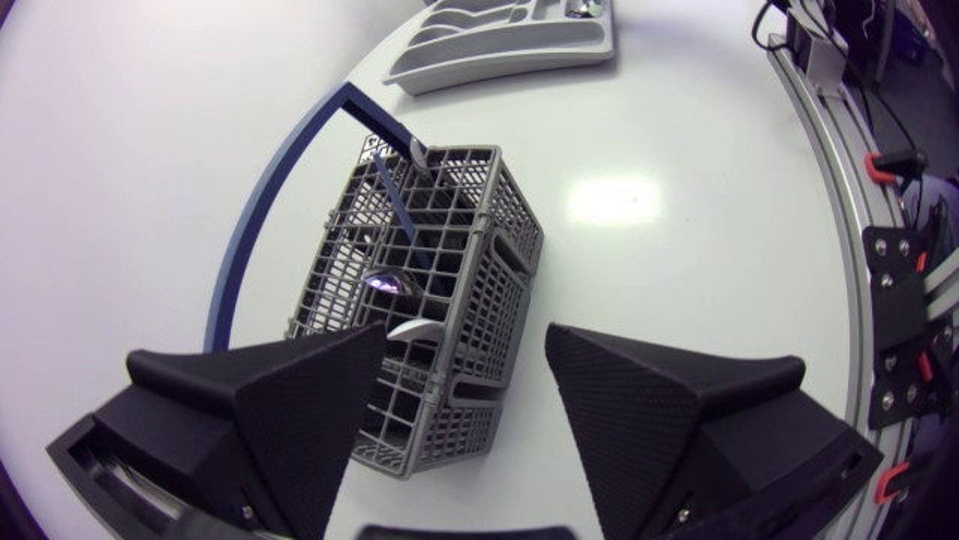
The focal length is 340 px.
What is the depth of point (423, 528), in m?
0.232
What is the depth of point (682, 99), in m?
0.298
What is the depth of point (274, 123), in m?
0.638
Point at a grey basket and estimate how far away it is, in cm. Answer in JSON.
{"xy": [430, 420], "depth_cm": 16.9}
